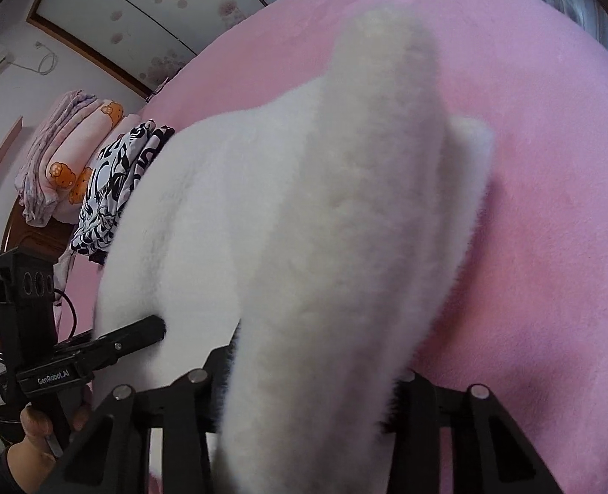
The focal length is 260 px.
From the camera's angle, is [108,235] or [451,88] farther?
[108,235]

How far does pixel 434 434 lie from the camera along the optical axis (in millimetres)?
49

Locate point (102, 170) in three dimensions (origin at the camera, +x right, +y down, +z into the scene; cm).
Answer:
(-45.3, -17.8, 44.3)

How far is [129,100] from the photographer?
1.71m

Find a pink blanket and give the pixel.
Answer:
(63,150)

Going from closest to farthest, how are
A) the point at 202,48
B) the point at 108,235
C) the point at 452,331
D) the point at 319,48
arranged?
1. the point at 452,331
2. the point at 319,48
3. the point at 108,235
4. the point at 202,48

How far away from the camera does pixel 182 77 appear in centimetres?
91.7

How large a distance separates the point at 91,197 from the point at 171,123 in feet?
0.87

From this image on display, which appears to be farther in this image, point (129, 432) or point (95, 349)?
point (95, 349)

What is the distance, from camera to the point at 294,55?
29.5cm

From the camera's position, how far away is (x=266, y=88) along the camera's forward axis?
287 mm

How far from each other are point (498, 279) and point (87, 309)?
742mm

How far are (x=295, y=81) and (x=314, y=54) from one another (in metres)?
0.06

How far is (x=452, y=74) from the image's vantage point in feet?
0.45

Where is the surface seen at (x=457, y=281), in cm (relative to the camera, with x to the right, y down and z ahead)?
(6.8, 1.5, 10.1)

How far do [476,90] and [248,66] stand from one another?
406 millimetres

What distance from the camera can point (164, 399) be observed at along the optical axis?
0.214 ft

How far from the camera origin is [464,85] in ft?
0.43
